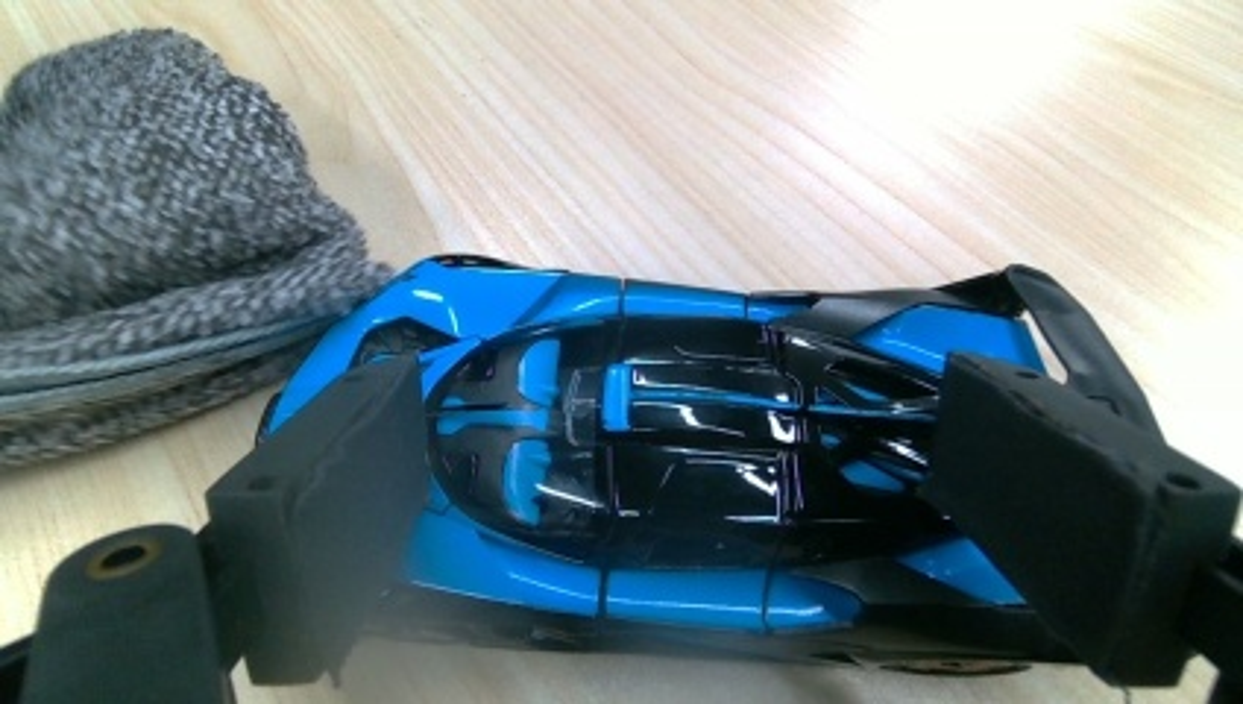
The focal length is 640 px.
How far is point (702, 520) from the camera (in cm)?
8.4
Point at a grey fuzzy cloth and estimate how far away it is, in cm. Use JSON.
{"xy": [183, 256], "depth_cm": 11.1}
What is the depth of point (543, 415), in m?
0.094
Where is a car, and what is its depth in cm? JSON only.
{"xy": [669, 462], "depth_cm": 8.6}
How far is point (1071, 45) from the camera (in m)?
0.223
